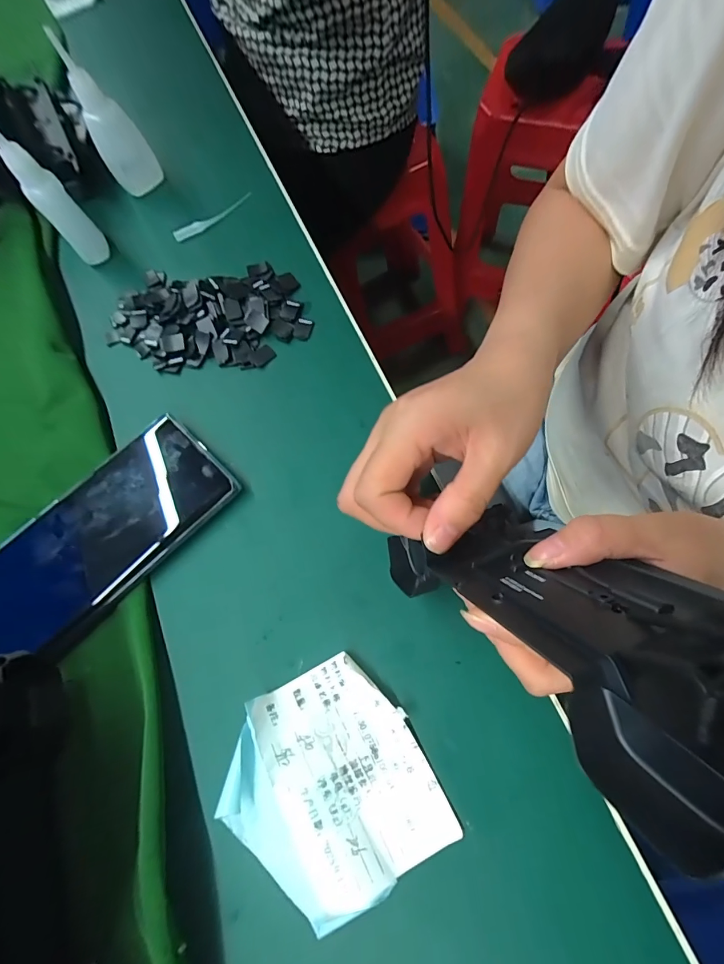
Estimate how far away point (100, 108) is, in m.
0.270
